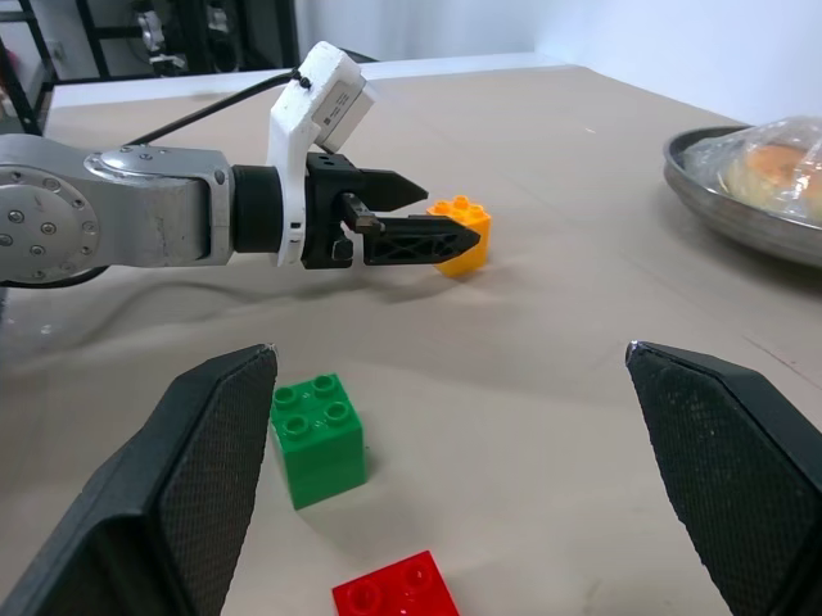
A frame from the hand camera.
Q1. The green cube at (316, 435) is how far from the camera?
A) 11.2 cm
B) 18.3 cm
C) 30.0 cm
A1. B)

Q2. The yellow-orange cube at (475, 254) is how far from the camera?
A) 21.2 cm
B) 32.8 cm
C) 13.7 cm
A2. B)

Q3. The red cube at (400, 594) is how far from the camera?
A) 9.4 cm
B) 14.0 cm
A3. B)

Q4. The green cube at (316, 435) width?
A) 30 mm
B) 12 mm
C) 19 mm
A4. A)

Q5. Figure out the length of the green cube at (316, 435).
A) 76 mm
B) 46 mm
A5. B)

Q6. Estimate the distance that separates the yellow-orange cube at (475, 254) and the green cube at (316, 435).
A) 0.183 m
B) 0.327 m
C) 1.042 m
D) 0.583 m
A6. A)

